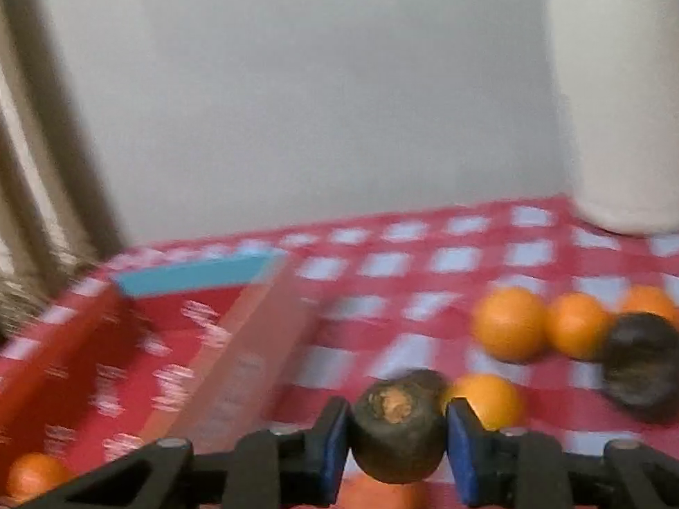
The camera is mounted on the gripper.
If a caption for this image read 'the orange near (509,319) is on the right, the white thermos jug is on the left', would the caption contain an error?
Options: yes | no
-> yes
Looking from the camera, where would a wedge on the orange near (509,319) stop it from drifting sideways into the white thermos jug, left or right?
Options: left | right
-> right
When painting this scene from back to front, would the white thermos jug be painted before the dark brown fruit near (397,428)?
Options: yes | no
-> yes
